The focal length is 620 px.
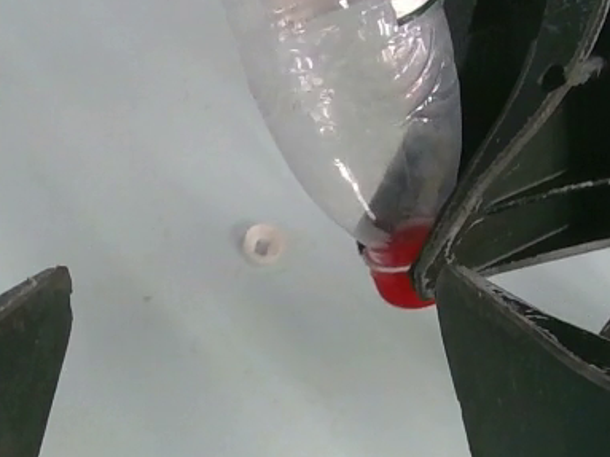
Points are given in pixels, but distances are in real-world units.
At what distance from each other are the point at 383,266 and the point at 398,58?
75 mm

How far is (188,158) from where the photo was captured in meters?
0.52

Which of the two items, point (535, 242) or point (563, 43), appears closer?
point (563, 43)

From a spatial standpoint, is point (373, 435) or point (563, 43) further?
point (373, 435)

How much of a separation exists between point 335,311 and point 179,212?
0.14 m

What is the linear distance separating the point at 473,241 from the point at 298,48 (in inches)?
3.52

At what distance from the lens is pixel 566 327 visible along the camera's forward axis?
108mm

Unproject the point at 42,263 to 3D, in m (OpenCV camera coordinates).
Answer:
(-0.187, 0.025, 0.430)

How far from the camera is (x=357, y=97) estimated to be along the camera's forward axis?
0.581 ft

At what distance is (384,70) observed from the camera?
0.17 metres

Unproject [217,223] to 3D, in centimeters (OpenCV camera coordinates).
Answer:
(-7.1, -0.4, 49.4)

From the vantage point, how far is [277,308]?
1.533ft

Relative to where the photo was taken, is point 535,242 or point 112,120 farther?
point 112,120

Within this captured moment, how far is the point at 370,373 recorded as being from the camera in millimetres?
461

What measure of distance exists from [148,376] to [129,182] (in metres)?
0.16

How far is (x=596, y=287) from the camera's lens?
58.0 centimetres

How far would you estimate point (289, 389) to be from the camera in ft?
1.42
